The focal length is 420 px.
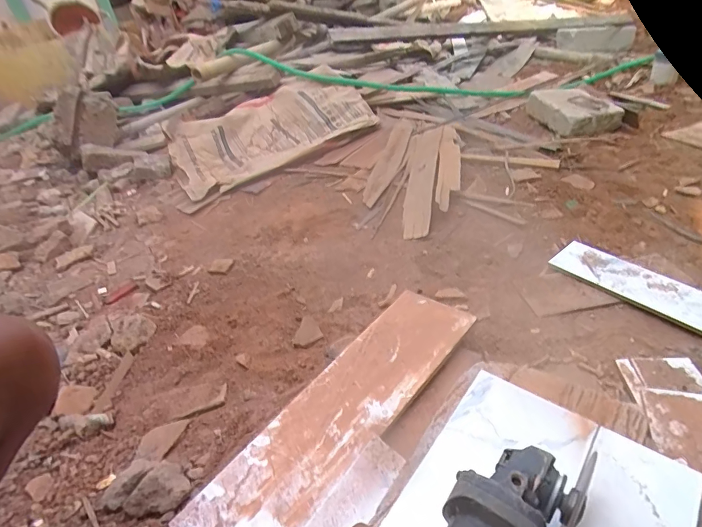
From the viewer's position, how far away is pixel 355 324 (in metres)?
0.760

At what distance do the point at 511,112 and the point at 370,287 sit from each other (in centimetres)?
100.4

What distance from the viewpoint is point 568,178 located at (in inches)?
41.66

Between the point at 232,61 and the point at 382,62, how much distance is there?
59.5 centimetres

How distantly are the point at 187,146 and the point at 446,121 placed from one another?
0.819 meters

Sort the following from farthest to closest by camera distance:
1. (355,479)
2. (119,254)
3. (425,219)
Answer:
(119,254)
(425,219)
(355,479)

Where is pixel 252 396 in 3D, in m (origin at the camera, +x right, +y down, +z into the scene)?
(-0.155, 0.210, 0.660)

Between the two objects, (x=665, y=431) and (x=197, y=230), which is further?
(x=197, y=230)

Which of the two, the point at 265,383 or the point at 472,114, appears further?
the point at 472,114

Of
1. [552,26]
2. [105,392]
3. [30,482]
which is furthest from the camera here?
[552,26]

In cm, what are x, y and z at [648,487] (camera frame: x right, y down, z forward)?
(28.1, 21.1, 39.5)

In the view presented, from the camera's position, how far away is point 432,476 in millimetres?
431

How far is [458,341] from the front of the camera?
65.3 centimetres

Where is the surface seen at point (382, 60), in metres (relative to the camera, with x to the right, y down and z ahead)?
(0.130, -0.838, 1.726)

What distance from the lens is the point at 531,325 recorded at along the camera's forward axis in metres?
0.712

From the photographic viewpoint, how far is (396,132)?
1353 millimetres

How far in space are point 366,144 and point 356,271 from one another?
0.589 m

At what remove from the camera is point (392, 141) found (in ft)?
4.266

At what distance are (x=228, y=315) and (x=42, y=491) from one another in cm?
37.3

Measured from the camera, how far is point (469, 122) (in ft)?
4.335

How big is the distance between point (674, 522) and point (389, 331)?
0.413 m

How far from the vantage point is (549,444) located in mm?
438

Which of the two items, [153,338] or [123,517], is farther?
[153,338]
